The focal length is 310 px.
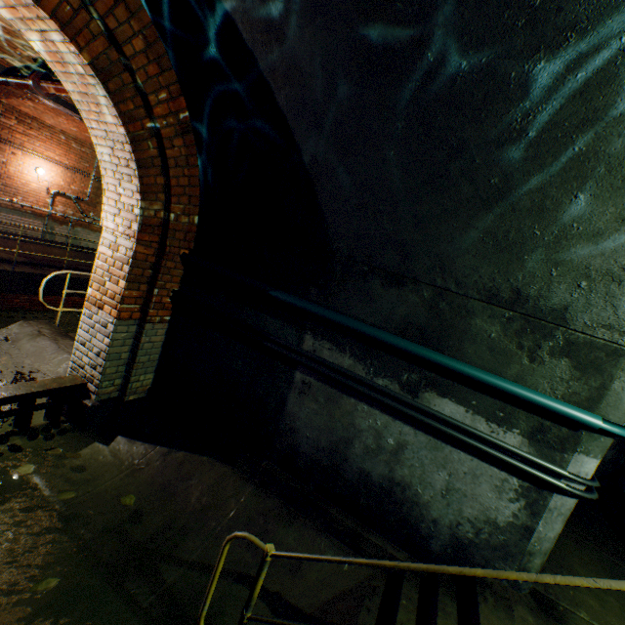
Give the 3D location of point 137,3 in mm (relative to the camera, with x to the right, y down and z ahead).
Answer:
(-1500, -2645, 2674)

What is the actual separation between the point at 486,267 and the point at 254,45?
2.62 metres

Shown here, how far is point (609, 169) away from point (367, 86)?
1.69 metres

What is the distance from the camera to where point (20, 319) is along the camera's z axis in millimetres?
9500

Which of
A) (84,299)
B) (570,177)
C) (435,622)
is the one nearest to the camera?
(570,177)

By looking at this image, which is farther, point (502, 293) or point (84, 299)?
point (84, 299)

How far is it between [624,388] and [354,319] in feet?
7.04

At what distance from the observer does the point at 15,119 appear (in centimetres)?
949

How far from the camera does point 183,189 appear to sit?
3.71 metres

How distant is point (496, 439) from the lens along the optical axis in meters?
2.68

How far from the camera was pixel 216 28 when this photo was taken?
2.57 meters

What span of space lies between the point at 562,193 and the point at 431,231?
2.97 ft

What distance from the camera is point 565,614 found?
2.62 metres

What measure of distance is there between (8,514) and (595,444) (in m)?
5.11

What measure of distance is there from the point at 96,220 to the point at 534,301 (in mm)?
14705

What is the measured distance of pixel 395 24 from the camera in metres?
1.96

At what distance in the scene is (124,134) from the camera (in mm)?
3148

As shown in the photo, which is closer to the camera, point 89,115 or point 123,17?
point 123,17

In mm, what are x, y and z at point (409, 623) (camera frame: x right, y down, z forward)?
(764, 2446, 2457)

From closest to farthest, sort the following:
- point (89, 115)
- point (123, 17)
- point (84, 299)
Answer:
point (123, 17), point (89, 115), point (84, 299)

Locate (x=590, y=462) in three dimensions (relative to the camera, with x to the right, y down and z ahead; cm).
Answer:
(222, 120, 250)

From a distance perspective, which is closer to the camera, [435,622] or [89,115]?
[435,622]

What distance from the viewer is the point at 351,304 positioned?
3.25m
